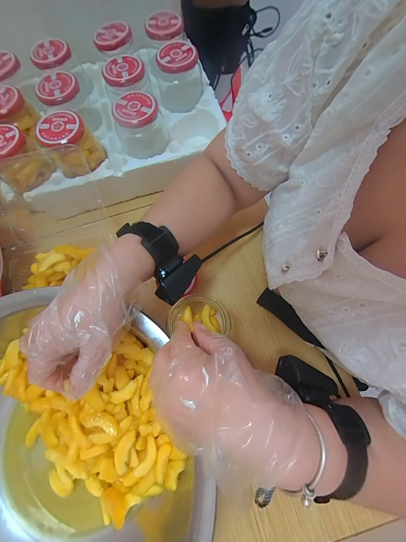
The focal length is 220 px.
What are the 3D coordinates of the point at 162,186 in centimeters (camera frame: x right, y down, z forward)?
(-8.1, -16.8, 44.4)

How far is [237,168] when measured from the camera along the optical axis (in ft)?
0.918

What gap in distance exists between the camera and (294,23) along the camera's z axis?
0.196 meters

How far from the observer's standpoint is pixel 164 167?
402mm

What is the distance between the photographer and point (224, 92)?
2.788 feet

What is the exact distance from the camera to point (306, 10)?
185 mm

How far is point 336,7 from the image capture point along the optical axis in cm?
16.3

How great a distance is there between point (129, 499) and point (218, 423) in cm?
26.0

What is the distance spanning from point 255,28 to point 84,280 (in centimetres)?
107.8

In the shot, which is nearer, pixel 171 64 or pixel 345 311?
pixel 345 311

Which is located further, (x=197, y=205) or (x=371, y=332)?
(x=197, y=205)

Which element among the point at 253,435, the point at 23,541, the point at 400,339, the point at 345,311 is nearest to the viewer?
the point at 253,435

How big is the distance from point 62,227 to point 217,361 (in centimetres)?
41.9

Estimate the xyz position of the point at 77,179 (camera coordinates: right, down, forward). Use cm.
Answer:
(-21.5, -15.6, 38.0)

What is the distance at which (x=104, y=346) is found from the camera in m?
0.220

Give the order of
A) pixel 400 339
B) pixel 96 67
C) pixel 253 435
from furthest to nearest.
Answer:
1. pixel 96 67
2. pixel 400 339
3. pixel 253 435

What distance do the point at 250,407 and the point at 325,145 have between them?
23.6 centimetres

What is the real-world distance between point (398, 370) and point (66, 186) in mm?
492

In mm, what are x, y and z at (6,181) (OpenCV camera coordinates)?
(-330, -150, 373)

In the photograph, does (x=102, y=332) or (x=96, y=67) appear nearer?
(x=102, y=332)

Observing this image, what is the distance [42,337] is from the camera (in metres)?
0.200

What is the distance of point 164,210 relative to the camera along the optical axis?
269 millimetres

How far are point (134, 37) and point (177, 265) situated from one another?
1.496 ft
